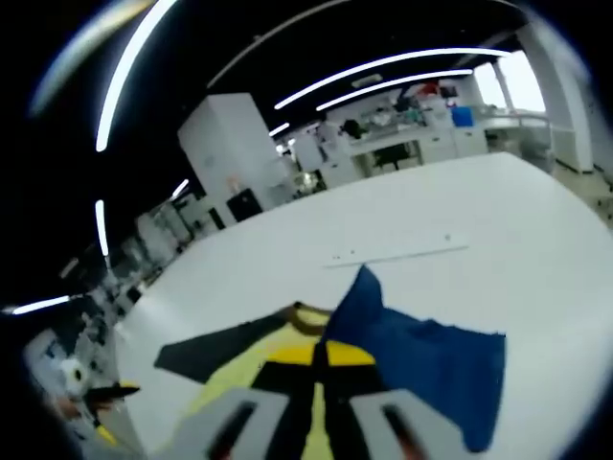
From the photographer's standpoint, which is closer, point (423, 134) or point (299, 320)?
point (299, 320)

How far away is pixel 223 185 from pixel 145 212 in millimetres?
3820

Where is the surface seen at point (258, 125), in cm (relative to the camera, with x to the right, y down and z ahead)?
(-92.1, -195.1, 270.3)

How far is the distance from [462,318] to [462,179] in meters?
0.507

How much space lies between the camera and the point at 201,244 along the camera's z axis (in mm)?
1386

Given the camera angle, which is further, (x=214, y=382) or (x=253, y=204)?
(x=253, y=204)

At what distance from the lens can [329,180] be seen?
2.272m

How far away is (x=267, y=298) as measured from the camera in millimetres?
423

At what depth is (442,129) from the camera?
5.190 feet

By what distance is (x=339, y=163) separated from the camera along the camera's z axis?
2.129 meters

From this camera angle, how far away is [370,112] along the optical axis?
16.554 ft

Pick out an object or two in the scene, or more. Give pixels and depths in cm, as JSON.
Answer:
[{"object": "strip", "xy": [397, 254], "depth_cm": 36.0}, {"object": "blue sleeve", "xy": [421, 355], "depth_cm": 18.0}]

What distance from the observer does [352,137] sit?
4.572 metres

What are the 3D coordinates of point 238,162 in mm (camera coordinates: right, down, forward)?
(-1007, -1109, 2342)

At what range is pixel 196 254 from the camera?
1175mm

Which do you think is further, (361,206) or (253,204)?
(253,204)

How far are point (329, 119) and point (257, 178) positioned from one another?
4443 mm

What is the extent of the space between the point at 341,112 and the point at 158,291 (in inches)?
257.13
